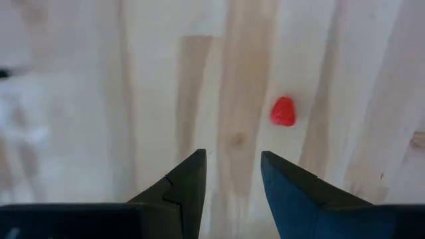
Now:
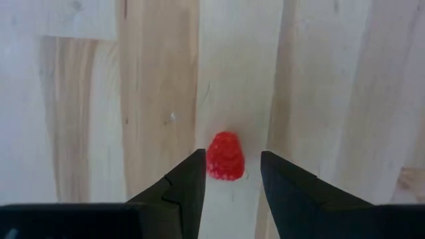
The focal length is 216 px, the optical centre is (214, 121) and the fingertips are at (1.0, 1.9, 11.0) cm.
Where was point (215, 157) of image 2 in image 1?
[277, 111]
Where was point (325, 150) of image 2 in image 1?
[353, 115]
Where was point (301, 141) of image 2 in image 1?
[335, 108]
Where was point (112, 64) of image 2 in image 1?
[219, 53]
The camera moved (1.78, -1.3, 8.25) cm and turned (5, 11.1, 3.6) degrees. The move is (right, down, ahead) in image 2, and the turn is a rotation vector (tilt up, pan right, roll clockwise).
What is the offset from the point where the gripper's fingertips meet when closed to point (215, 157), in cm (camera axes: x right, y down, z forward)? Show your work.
Match in image 1: (277, 111)
Lens distortion: small
Corrected for the turn = (277, 111) rotated by (-5, -11.1, -3.6) degrees = (233, 127)
Parallax in y = 127 − 157 = -30 px
Pixels from centre = 127 − 121 = 6 px
Depth = (focal length × move down − pixels from centre × move ahead) ÷ parallax = (216 × (-1.3) − 6 × 8.25) ÷ (-30) = (-280.8 − 49.5) ÷ (-30) = -330.3 ÷ (-30) = 11.0 cm
Right of the camera = (x − centre x) × depth ÷ focal length = (215 − 214) × 11.0 ÷ 216 = 0.1 cm
Down from the camera = (y − centre y) × depth ÷ focal length = (157 − 121) × 11.0 ÷ 216 = 1.8 cm
From the fingertips = (right, down, depth) − fingertips = (0.1, 1.8, 11.0) − (1.0, 1.9, 11.0) = (-0.9, -0.1, 0.0) cm
Between the fingers? yes
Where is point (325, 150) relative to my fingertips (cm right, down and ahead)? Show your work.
Match in image 1: (353, 115)
Lens distortion: small
Corrected for the turn = (353, 115) rotated by (-5, -11.1, -3.6) degrees = (300, 127)
Parallax in x = 300 − 325 = -25 px
Pixels from centre = 300 − 214 = 86 px
Depth = (focal length × move right − pixels from centre × move ahead) ÷ parallax = (216 × 1.78 − 86 × 8.25) ÷ (-25) = (384.48 − 709.5) ÷ (-25) = -325.02 ÷ (-25) = 13.0 cm
Right of the camera = (x − centre x) × depth ÷ focal length = (325 − 214) × 13.0 ÷ 216 = 6.7 cm
Down from the camera = (y − centre y) × depth ÷ focal length = (150 − 121) × 13.0 ÷ 216 = 1.7 cm
From the fingertips = (right, down, depth) − fingertips = (6.7, 1.7, 13.0) − (1.0, 1.9, 11.0) = (5.7, -0.2, 2.0) cm
Between the fingers? no
